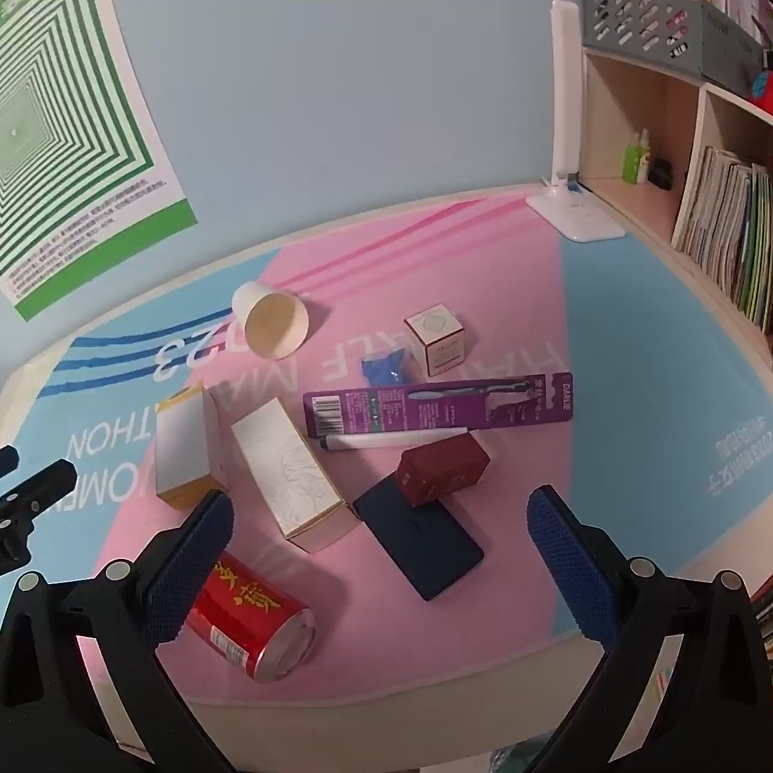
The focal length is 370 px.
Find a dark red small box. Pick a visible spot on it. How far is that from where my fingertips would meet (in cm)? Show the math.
Where the fingertips would meet: at (383, 492), depth ≈ 12.9 cm
Dark red small box: at (444, 468), depth ≈ 22.8 cm
Forward = object depth - fingertip depth = 22.8 - 12.9 = 9.9 cm
Right of the fingertips ≈ 4.0 cm
Down from the fingertips ≈ 1.3 cm
Total distance = sqrt(forward^2 + right^2 + down^2) = sqrt(9.9^2 + 4.0^2 + 1.3^2) = 10.8 cm
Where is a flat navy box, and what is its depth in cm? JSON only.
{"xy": [423, 552], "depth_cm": 22.3}
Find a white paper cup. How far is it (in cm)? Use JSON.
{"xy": [270, 321], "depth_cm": 35.7}
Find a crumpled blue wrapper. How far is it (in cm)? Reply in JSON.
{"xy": [384, 369], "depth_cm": 31.9}
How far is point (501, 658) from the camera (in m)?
0.19
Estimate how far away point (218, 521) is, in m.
0.10
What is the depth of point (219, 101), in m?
0.36
